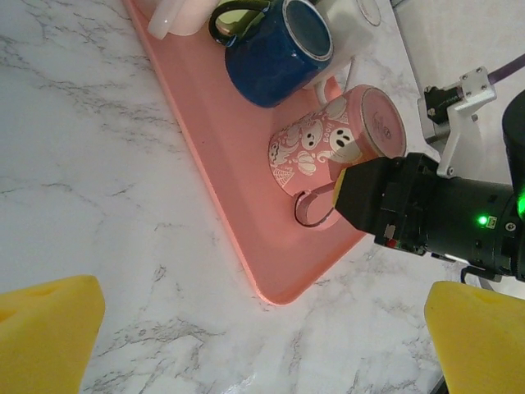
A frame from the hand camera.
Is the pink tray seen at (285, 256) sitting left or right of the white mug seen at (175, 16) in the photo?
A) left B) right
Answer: B
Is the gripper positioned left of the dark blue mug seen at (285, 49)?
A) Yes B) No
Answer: A
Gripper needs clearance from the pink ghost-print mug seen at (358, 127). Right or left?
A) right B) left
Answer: B
